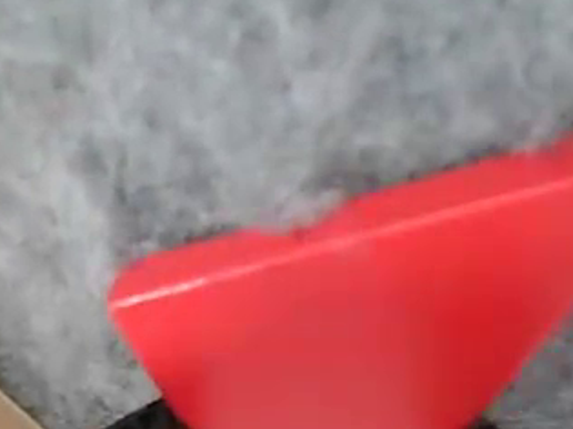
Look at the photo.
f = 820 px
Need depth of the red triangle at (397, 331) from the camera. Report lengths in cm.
10.0
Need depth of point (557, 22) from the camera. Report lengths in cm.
8.8
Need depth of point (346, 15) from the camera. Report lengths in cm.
8.9
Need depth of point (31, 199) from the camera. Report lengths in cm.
10.4
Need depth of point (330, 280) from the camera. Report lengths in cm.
9.6
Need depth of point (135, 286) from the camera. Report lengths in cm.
10.3
